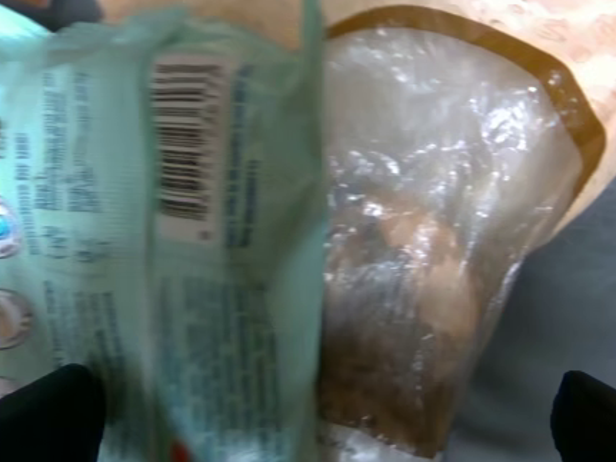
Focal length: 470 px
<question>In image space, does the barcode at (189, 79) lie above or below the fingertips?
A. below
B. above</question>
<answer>B. above</answer>
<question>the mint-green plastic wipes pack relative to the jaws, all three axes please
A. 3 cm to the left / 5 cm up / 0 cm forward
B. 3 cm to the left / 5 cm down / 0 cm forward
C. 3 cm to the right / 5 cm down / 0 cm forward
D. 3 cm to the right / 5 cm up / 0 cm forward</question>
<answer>A. 3 cm to the left / 5 cm up / 0 cm forward</answer>
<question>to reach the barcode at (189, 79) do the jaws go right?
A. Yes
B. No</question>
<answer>B. No</answer>
